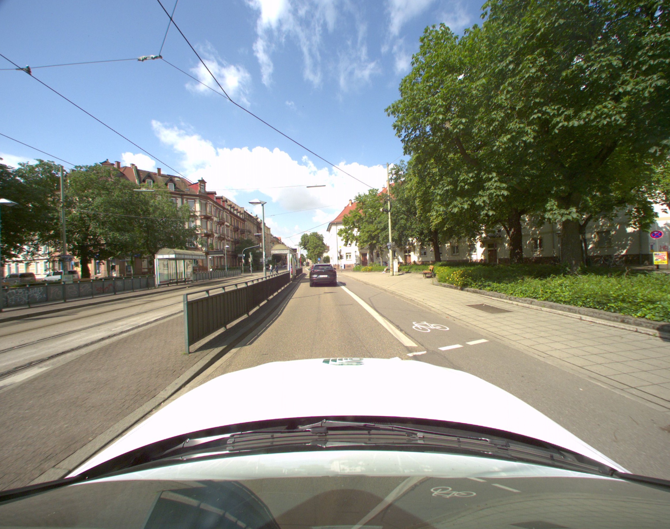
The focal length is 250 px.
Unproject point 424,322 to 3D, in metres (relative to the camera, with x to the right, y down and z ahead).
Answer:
(2.15, 1.50, 6.41)

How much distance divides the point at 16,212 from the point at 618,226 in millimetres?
49341

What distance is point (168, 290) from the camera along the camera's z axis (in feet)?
54.6

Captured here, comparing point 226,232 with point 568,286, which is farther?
point 226,232

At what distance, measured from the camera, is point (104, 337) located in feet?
18.1

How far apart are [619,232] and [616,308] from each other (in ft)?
92.2

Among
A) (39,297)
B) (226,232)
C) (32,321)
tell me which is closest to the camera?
(32,321)

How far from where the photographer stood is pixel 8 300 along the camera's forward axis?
31.2 feet

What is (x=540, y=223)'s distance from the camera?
8.69m

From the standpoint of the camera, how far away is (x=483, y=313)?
22.7 ft

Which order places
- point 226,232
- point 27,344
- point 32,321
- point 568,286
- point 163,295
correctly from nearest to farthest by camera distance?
point 27,344 → point 568,286 → point 32,321 → point 163,295 → point 226,232

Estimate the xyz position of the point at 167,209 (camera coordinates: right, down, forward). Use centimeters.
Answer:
(-2024, -619, 2950)

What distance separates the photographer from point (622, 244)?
23857 millimetres

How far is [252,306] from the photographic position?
7.37 m

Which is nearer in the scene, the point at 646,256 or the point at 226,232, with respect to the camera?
the point at 646,256

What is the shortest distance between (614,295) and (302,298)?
951cm

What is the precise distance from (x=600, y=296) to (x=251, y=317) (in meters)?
8.43

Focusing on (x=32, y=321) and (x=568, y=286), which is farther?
(x=32, y=321)

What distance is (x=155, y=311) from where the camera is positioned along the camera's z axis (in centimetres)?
874

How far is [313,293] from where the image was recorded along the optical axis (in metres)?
12.6

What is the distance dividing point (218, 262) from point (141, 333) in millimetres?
57264

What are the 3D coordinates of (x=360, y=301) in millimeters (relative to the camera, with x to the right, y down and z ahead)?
(817, 1488, 9799)

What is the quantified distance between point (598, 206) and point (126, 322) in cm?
3158
